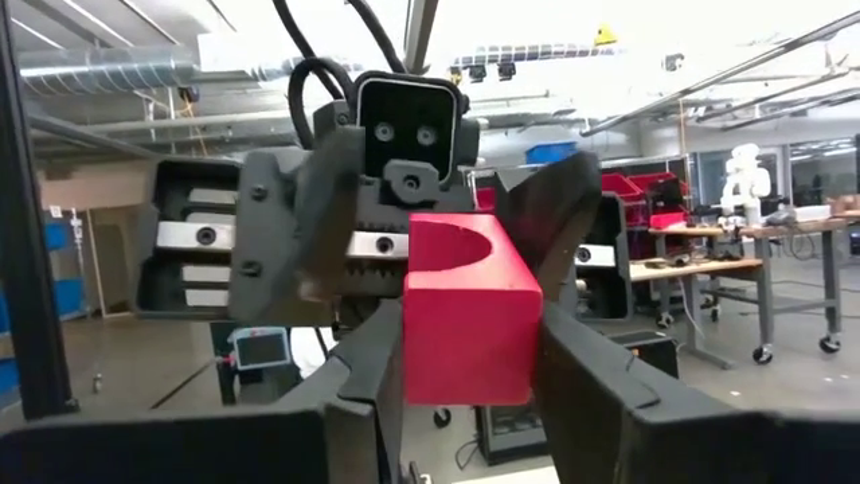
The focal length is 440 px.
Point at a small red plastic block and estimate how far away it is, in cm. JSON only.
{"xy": [473, 296], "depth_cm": 9.3}
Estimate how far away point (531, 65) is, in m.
4.808
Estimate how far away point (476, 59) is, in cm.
430.7
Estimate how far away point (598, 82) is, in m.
5.119
